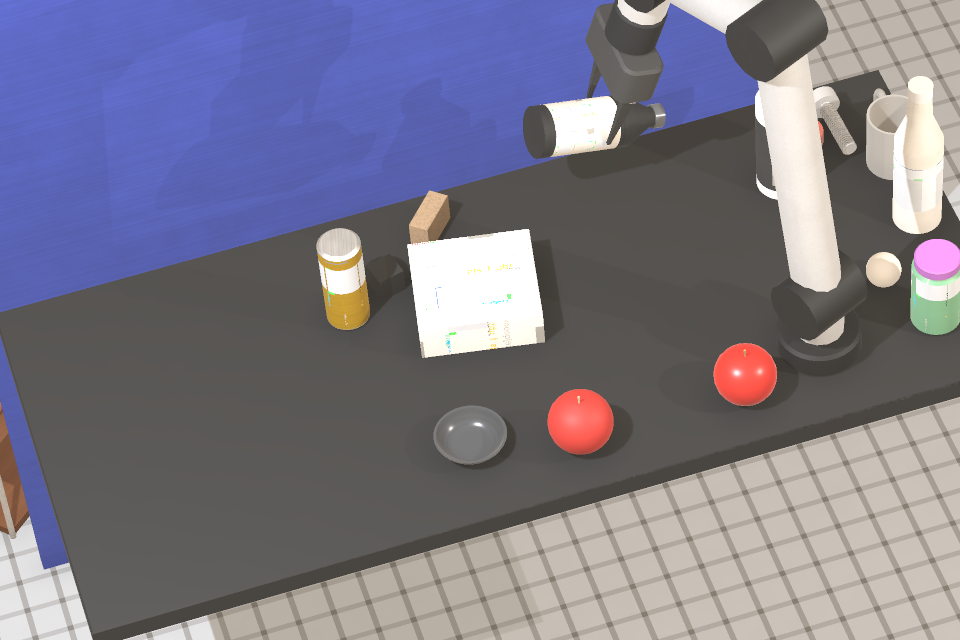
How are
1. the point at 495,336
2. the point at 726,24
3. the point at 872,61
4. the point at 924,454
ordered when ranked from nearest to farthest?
the point at 726,24 → the point at 495,336 → the point at 924,454 → the point at 872,61

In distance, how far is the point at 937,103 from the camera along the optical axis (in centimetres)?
605.3

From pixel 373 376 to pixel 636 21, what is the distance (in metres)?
0.529

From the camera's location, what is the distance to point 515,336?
15.162 ft

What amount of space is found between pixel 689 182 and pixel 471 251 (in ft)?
1.012

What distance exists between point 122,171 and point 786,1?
113.1 centimetres

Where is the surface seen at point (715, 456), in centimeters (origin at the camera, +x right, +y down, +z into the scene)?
(27.6, 16.0, 451.4)

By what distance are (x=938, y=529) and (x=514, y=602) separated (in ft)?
2.022

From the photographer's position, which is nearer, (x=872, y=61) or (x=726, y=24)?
(x=726, y=24)

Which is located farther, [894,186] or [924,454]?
[924,454]

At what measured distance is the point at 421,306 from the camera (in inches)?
181.80

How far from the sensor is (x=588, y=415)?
14.672ft

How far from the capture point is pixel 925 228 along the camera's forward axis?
4.702m

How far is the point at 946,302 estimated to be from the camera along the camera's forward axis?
4.552 meters

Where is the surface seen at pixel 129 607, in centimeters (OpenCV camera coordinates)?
(-40.2, 33.0, 442.1)

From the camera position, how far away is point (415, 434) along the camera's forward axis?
455.8 cm

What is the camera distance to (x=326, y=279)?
4604 mm
